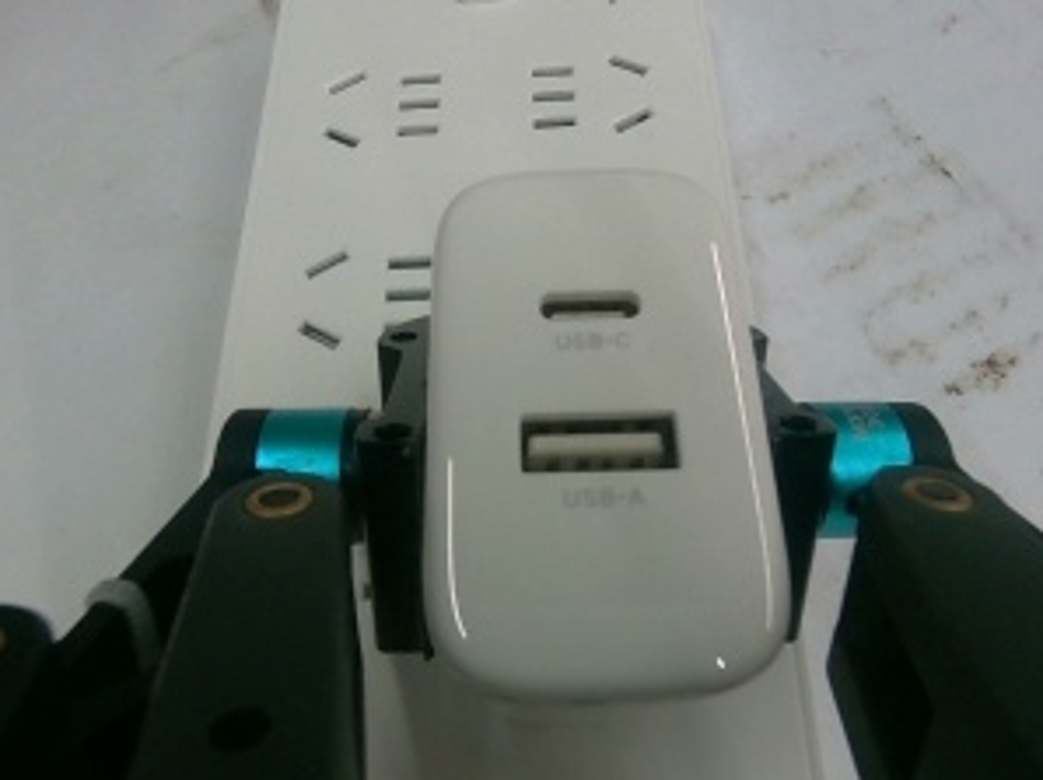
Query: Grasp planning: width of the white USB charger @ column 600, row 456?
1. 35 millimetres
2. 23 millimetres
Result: 1. 35 millimetres
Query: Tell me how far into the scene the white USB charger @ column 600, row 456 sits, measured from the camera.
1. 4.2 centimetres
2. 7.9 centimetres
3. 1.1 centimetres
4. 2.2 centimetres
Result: 2. 7.9 centimetres
